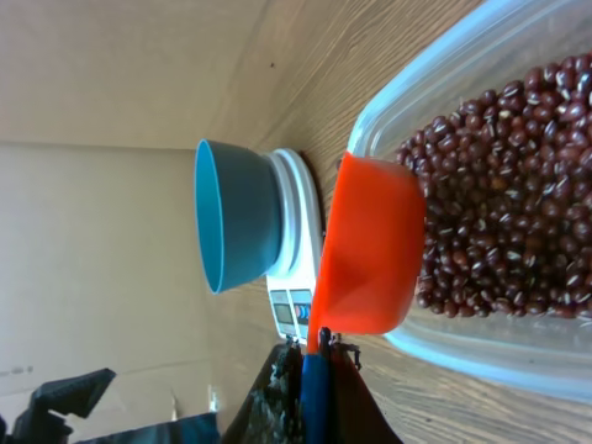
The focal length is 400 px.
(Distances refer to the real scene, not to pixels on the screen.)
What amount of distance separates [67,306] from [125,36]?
29.58 inches

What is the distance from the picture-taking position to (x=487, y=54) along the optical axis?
5.19 inches

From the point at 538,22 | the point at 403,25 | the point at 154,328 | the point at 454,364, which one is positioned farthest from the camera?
the point at 154,328

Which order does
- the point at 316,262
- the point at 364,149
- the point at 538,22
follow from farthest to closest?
1. the point at 316,262
2. the point at 364,149
3. the point at 538,22

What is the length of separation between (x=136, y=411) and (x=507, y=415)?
1.135 meters

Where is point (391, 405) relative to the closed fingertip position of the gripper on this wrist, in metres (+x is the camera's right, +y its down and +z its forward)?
(0.070, 0.111, 0.218)

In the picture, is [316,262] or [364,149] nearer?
[364,149]

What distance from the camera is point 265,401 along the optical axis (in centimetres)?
6.5

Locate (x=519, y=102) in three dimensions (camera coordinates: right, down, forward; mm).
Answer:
(86, -46, 147)

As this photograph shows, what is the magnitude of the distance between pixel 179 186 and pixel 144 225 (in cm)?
14.5

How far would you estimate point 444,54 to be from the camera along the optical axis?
0.452 feet

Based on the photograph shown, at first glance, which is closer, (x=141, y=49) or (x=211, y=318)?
(x=141, y=49)

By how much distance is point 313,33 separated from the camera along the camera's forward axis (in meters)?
0.405

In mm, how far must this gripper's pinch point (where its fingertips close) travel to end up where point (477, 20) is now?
113

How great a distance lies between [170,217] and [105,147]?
9.91 inches

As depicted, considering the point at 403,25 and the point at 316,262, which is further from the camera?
the point at 316,262

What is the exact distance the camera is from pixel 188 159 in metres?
1.200

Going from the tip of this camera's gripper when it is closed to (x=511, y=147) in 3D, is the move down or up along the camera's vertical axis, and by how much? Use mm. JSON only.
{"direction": "up", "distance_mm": 64}

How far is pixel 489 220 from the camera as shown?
162 millimetres

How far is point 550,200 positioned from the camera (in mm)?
142

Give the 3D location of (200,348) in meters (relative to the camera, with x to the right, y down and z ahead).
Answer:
(-0.277, 0.370, 1.191)

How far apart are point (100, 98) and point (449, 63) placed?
80.7cm

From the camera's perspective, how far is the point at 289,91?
48.1 cm

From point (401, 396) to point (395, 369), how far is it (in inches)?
0.79

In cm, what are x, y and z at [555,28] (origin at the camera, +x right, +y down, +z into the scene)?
(7.9, -5.9, 11.6)

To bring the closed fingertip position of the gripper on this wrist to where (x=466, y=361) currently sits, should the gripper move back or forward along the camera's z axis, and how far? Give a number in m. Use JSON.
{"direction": "forward", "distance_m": 0.041}

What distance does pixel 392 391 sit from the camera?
309 millimetres
